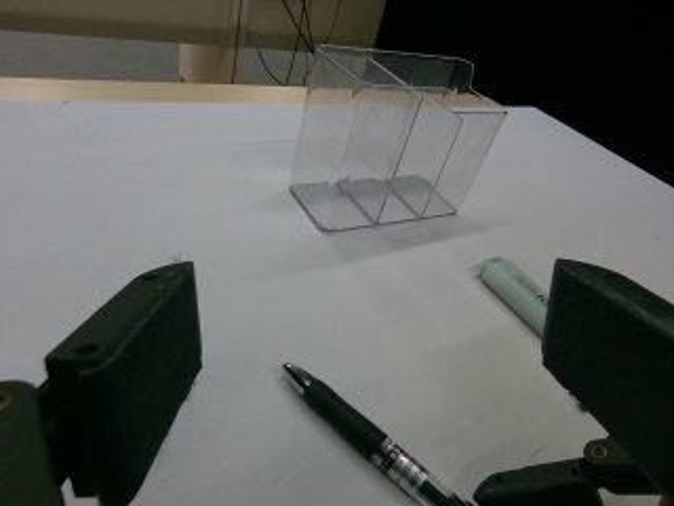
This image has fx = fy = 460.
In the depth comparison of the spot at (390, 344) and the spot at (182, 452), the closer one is the spot at (182, 452).
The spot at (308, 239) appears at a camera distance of 0.291 m.
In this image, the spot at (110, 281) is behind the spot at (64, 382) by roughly 0.160 m.
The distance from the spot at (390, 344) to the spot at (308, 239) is 0.090 m.
